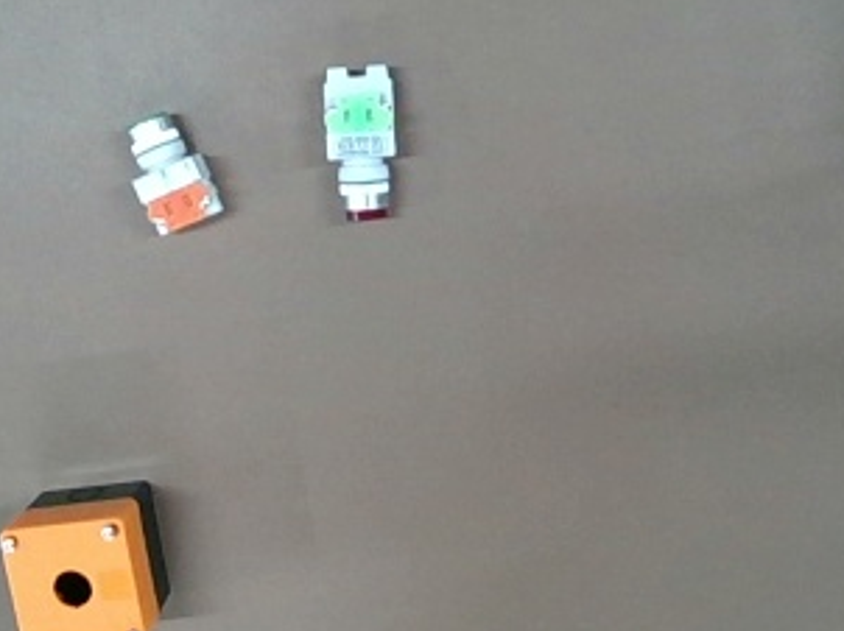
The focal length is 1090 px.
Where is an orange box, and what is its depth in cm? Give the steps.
Location: (82, 554)
Edge pixels: (9, 582), (164, 557)
Apparent span = sqrt((164 - 9)**2 + (582 - 557)**2) = 157 px
Actual span ~ 8.7 cm
Distance from the camera = focal length * actual span / apparent span = 1090 * 8.7 / 157 = 60.4 cm
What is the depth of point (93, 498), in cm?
64.6
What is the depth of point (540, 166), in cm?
61.0
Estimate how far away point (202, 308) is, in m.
0.633
